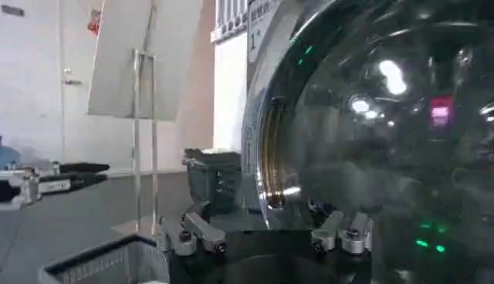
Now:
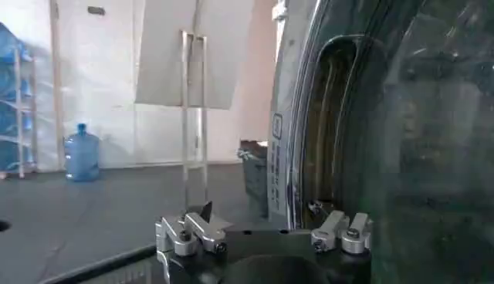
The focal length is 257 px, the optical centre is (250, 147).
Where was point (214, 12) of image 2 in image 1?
[163, 35]
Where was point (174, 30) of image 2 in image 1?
[127, 49]
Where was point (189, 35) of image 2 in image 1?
[140, 54]
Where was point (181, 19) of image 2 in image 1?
[133, 40]
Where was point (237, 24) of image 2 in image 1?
[182, 46]
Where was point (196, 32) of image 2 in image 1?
[147, 53]
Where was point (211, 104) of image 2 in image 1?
[160, 117]
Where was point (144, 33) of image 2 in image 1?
[98, 51]
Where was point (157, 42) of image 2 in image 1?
[110, 59]
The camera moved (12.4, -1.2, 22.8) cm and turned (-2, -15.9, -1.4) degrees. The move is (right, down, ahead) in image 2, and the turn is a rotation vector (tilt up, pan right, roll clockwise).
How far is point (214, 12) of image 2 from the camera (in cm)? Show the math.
In image 1: (163, 35)
Lens distortion: small
With the camera's turn undone = (163, 35) rotated by (2, 15.9, 1.4) degrees = (239, 29)
Disparity in x = 239 - 214 = 25 px
Pixels from centre = 239 - 250 = -11 px
Depth = (focal length * move right - pixels from centre * move ahead) / disparity = (257 * 12.4 - (-11) * 22.8) / 25 = (3186.8 - (-250.8)) / 25 = 3437.6 / 25 = 137.5 cm
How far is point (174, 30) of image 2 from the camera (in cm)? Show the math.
In image 1: (127, 49)
Lens distortion: small
With the camera's turn undone = (127, 49) rotated by (2, 15.9, 1.4) degrees = (207, 45)
Disparity in x = 207 - 174 = 33 px
Pixels from centre = 207 - 250 = -43 px
Depth = (focal length * move right - pixels from centre * move ahead) / disparity = (257 * 12.4 - (-43) * 22.8) / 33 = (3186.8 - (-980.4)) / 33 = 4167.2 / 33 = 126.3 cm
